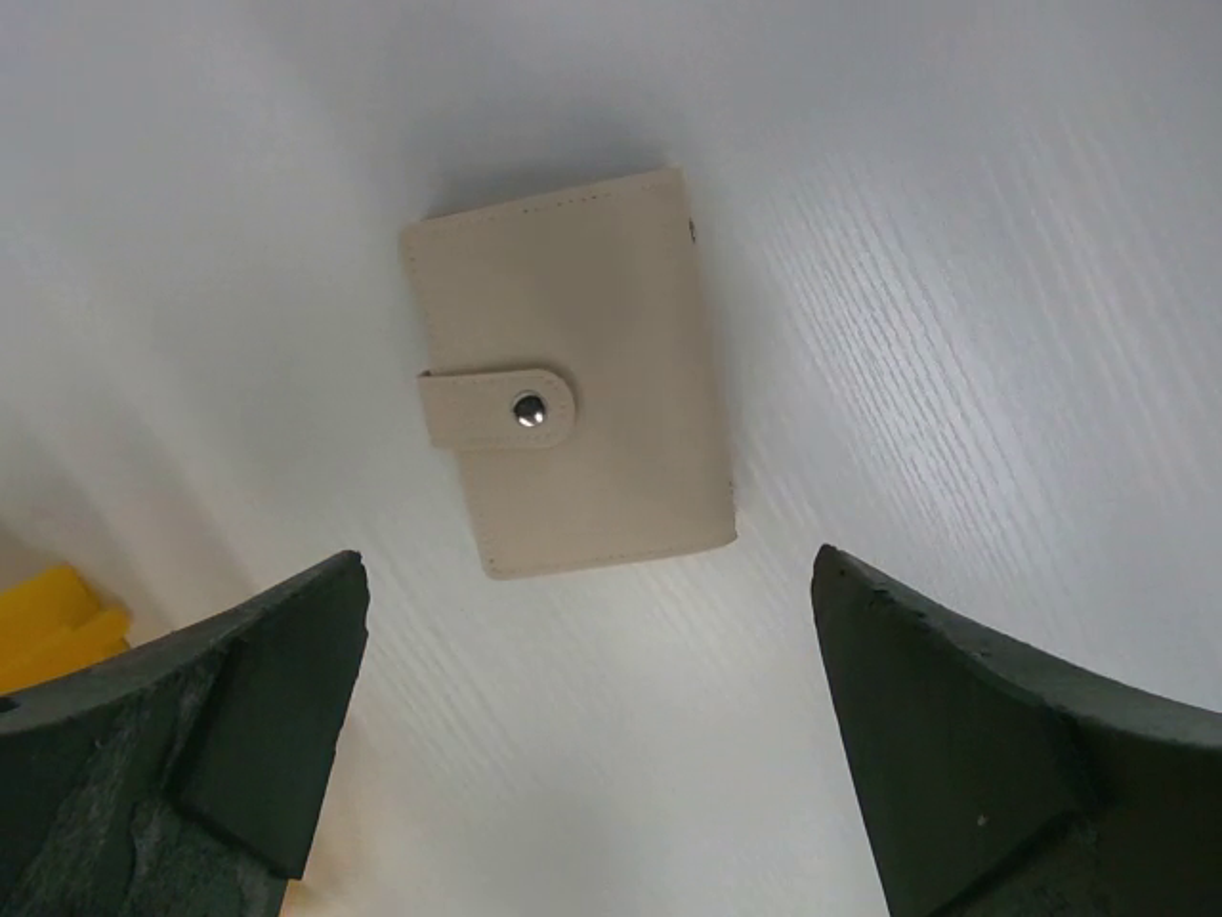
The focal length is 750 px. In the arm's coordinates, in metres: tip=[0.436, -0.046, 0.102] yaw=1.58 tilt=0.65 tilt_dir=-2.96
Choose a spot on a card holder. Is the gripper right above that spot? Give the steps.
Card holder: at (569, 396)
Going straight down, the gripper lands at: (625, 478)
Error right in the image ≈ -0.015 m
Error up in the image ≈ 0.024 m
Image right, in the arm's axes = (cos(yaw), sin(yaw)) = (cos(1.58), sin(1.58)) = (-0.009, 1.000)
Image up, in the arm's axes = (-sin(yaw), cos(yaw)) = (-1.000, -0.009)
Move = error right × image right + error up × image up = -0.015 × (-0.009, 1.000) + 0.024 × (-1.000, -0.009) = (-0.024, -0.015) m
New position = tip + move = (0.436, -0.046) + (-0.024, -0.015) = (0.412, -0.061) m
Distance to move = √((-0.024)² + (-0.015)²) = 0.028 m
Lined up (within 0.02 m)? 0.028 ≥ 0.02, so no
